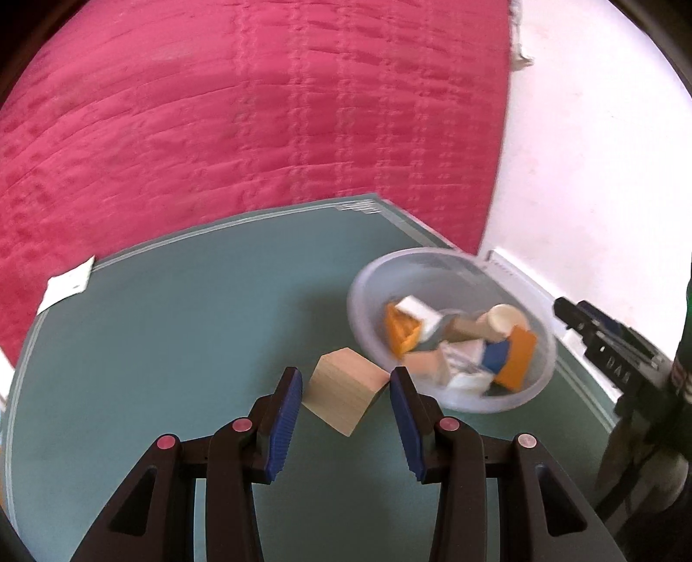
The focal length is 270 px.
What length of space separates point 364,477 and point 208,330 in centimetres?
21.0

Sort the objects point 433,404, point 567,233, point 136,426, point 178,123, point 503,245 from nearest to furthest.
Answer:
point 433,404 → point 136,426 → point 178,123 → point 567,233 → point 503,245

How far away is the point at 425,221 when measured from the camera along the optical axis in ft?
2.372

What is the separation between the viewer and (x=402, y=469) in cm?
15.6

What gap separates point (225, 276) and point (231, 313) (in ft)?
0.246

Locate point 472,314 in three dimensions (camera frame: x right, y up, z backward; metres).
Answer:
(0.148, -0.037, -0.287)

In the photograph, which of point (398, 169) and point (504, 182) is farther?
point (504, 182)

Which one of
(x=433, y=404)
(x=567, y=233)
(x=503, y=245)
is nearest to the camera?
(x=433, y=404)

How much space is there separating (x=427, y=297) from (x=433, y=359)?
0.115 metres

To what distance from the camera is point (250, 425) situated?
0.072 metres

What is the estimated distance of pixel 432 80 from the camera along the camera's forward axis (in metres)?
0.491

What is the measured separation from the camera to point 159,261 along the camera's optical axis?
0.359 meters

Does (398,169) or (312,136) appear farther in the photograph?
(398,169)

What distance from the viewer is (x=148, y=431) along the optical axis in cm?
15.6

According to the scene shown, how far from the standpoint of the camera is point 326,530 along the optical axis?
11.7 cm

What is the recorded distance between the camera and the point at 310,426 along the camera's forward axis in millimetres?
183

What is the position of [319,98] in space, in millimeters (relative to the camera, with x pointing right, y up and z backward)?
(-52, 361, -435)

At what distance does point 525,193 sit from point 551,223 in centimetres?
12.9

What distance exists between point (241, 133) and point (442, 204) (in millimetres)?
558

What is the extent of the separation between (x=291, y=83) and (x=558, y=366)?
607mm

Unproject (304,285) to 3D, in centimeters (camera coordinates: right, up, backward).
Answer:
(-5.0, -0.5, -32.2)

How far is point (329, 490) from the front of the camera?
5.62 inches

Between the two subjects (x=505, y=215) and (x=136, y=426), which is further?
(x=505, y=215)
